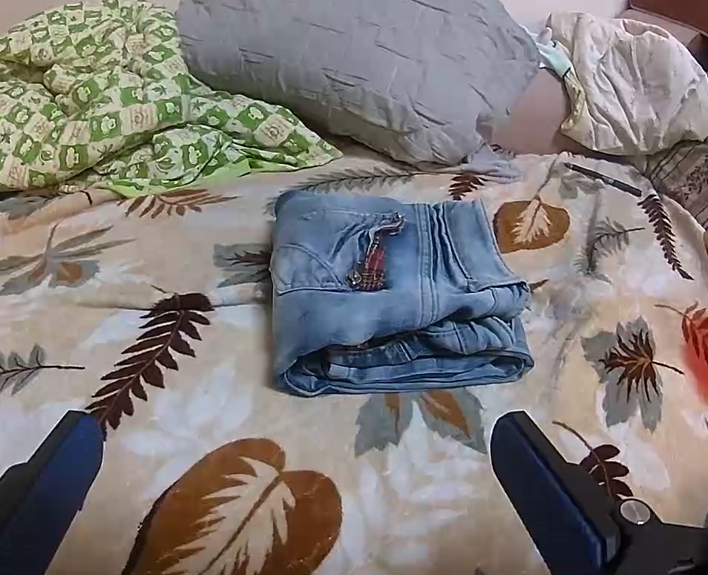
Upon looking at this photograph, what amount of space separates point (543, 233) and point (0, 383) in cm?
62.5

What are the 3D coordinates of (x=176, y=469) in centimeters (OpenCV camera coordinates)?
(-11.3, 12.0, 26.4)

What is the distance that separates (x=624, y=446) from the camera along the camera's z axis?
30.4 centimetres

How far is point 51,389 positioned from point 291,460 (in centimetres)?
19.6

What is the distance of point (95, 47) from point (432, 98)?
0.54 meters

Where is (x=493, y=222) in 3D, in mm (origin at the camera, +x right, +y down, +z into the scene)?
(184, -84, 574)

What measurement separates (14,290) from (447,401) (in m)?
0.43

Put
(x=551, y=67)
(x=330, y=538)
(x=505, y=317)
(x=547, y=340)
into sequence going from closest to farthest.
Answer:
(x=330, y=538) < (x=505, y=317) < (x=547, y=340) < (x=551, y=67)

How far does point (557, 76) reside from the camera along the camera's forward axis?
2.510 feet

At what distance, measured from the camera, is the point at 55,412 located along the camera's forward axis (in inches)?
10.89

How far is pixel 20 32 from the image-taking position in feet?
1.73

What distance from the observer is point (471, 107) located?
630 mm

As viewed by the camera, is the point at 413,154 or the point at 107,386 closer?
the point at 107,386

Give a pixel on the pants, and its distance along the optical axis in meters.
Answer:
(393, 293), 0.335 meters

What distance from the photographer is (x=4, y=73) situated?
1.743ft

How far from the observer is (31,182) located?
49.5cm

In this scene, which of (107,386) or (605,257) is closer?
(107,386)

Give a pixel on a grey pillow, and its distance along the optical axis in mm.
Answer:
(355, 40), 615 mm

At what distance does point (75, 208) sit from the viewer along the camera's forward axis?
0.49 meters

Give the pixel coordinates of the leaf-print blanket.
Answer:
(222, 515)

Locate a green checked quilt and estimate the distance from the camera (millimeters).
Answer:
[75,108], 532 millimeters
